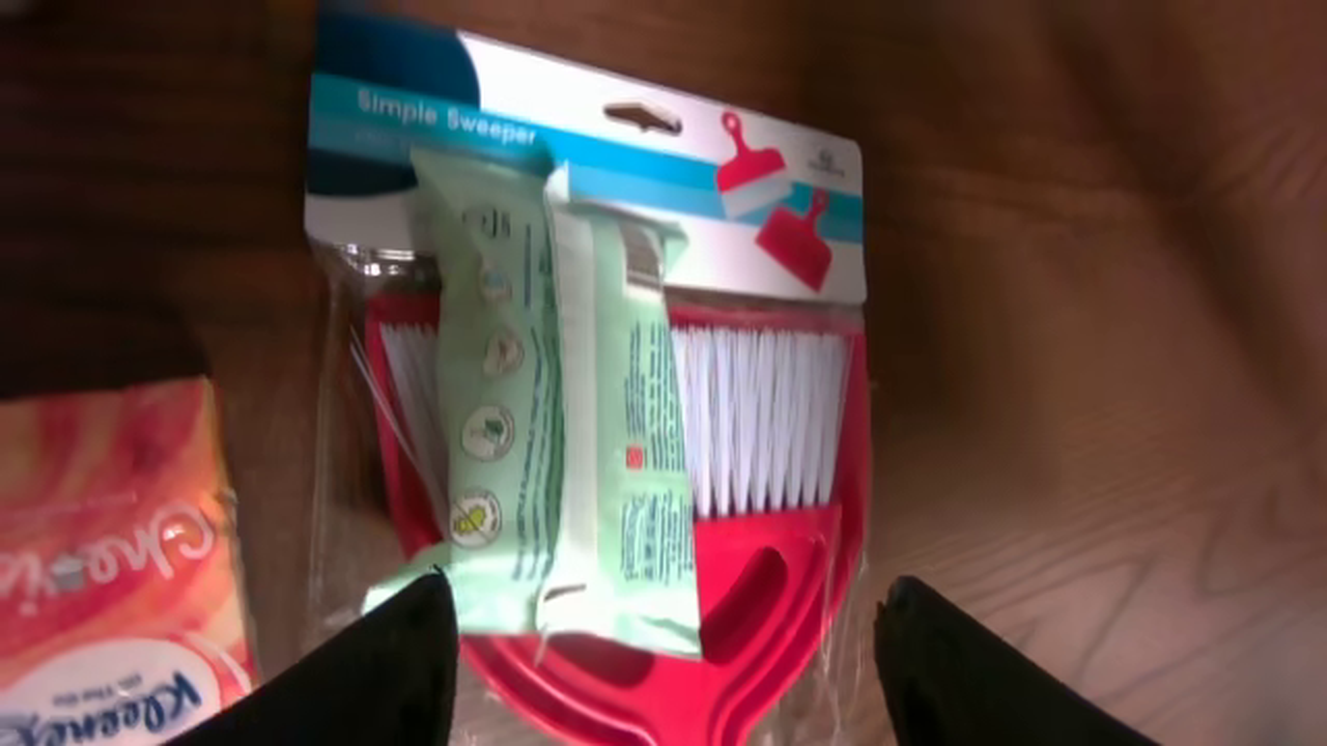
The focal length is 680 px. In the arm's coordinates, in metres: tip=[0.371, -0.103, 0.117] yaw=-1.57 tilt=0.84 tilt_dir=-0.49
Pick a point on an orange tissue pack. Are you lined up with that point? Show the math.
Orange tissue pack: at (104, 581)
Going straight down, the gripper lands at: (518, 584)
Error right in the image ~ -0.082 m
Error up in the image ~ 0.001 m
Image right, in the arm's axes = (cos(yaw), sin(yaw)) = (cos(-1.57), sin(-1.57)) = (0.001, -1.000)
Image up, in the arm's axes = (-sin(yaw), cos(yaw)) = (1.000, 0.001)
Move = error right * image right + error up * image up = -0.082 * (0.001, -1.000) + 0.001 * (1.000, 0.001) = (0.001, 0.082) m
Target = tip + move = (0.371, -0.103) + (0.001, 0.082) = (0.372, -0.021) m
Distance to move = sqrt(0.001**2 + 0.082**2) = 0.082 m
Lined up (within 0.02 m)? 0.082 >= 0.02, so no
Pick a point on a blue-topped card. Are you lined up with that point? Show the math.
Blue-topped card: at (620, 144)
Going straight down, the gripper lands at: (518, 584)
Error right in the image ~ 0.030 m
Error up in the image ~ 0.139 m
Image right, in the arm's axes = (cos(yaw), sin(yaw)) = (cos(-1.57), sin(-1.57)) = (0.001, -1.000)
Image up, in the arm's axes = (-sin(yaw), cos(yaw)) = (1.000, 0.001)
Move = error right * image right + error up * image up = 0.030 * (0.001, -1.000) + 0.139 * (1.000, 0.001) = (0.139, -0.030) m
Target = tip + move = (0.371, -0.103) + (0.139, -0.030) = (0.510, -0.133) m
Distance to move = sqrt(0.139**2 + (-0.030)**2) = 0.142 m
Lined up (within 0.02 m)? 0.142 >= 0.02, so no
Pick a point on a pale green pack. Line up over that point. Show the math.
Pale green pack: at (550, 415)
Going straight down, the gripper lands at: (518, 584)
Error right in the image ~ 0.006 m
Error up in the image ~ 0.042 m
Image right, in the arm's axes = (cos(yaw), sin(yaw)) = (cos(-1.57), sin(-1.57)) = (0.001, -1.000)
Image up, in the arm's axes = (-sin(yaw), cos(yaw)) = (1.000, 0.001)
Move = error right * image right + error up * image up = 0.006 * (0.001, -1.000) + 0.042 * (1.000, 0.001) = (0.042, -0.006) m
Target = tip + move = (0.371, -0.103) + (0.042, -0.006) = (0.413, -0.109) m
Distance to move = sqrt(0.042**2 + (-0.006)**2) = 0.042 m
Lined up already (within 0.02 m)? 0.042 >= 0.02, so no
